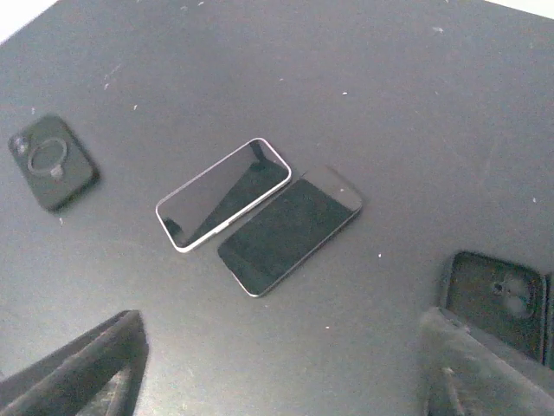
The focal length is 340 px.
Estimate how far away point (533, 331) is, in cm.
27.0
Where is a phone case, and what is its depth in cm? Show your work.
Location: (56, 168)
Edges: (26, 178), (78, 143)
Apparent size = √((78 - 26)² + (178 - 143)²) = 63 px
True size ≈ 7.6 cm
Distance from the camera = focal length · true size / apparent size = 340 · 7.6 / 63 = 41.0 cm
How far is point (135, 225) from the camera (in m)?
0.378
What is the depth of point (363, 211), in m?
0.340
